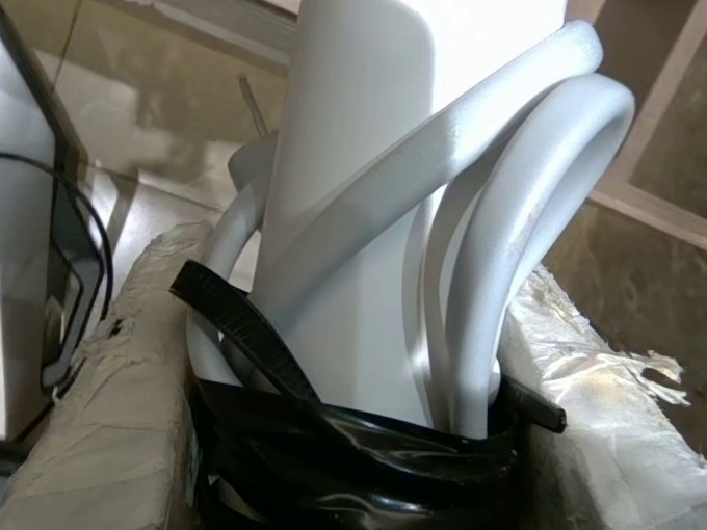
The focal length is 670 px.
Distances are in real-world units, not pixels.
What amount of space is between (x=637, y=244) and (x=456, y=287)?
63.0 cm

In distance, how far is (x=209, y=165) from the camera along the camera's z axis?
861 mm

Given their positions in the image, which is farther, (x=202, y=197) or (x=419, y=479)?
(x=202, y=197)

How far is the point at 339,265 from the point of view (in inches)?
3.42

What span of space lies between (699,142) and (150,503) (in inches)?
26.13

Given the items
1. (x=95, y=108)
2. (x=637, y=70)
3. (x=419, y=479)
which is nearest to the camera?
(x=419, y=479)

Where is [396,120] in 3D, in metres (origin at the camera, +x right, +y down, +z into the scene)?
(0.005, -0.018, 0.087)

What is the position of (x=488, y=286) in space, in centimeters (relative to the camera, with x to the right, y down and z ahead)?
(1.7, 0.3, 8.6)

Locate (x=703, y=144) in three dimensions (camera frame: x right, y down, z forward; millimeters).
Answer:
(308, -106, 625)

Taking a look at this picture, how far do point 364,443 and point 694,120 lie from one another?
659mm

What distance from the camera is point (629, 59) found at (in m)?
0.553

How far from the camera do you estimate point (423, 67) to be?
3.42 inches

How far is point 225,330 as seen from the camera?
0.287ft

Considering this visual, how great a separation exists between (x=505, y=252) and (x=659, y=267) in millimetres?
603

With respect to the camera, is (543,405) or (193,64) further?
(193,64)

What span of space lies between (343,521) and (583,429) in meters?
0.032

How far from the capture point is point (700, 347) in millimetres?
563

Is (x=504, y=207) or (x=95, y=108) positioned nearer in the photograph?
(x=504, y=207)

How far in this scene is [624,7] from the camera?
579 millimetres

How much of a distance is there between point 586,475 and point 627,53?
0.550m

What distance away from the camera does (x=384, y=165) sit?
0.273ft

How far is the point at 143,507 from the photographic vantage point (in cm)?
7.0

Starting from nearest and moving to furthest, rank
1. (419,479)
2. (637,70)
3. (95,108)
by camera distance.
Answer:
(419,479)
(637,70)
(95,108)
